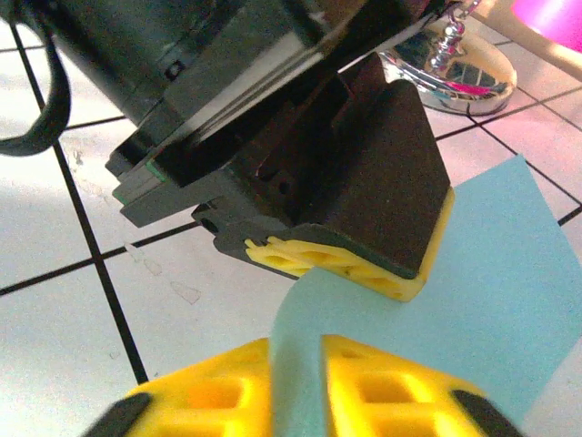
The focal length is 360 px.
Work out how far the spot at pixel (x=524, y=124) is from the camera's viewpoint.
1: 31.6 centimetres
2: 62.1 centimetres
1
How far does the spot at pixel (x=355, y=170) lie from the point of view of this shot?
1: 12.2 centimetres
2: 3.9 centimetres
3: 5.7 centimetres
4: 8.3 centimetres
4
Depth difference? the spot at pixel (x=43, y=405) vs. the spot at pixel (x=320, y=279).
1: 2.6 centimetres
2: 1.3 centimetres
1
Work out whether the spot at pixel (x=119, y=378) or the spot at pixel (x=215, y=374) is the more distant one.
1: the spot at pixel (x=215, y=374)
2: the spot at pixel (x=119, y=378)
2
